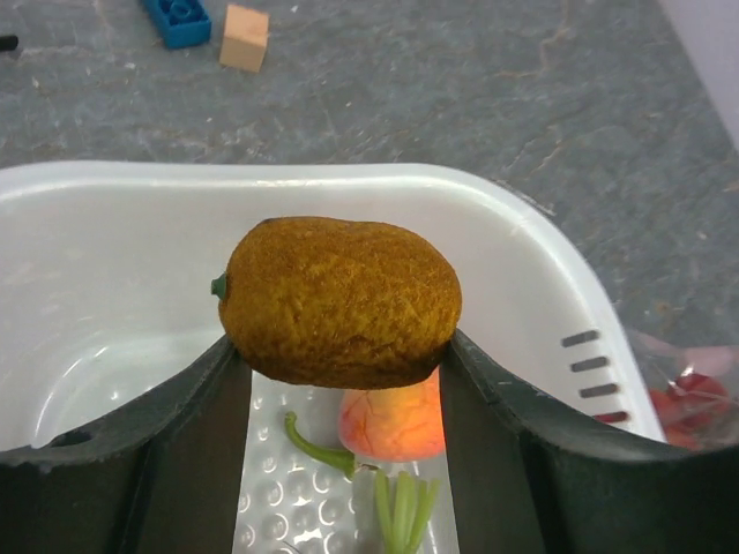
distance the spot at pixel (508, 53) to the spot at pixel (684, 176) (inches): 9.5
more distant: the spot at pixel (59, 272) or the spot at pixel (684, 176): spot at pixel (684, 176)
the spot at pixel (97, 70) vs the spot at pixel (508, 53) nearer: spot at pixel (97, 70)
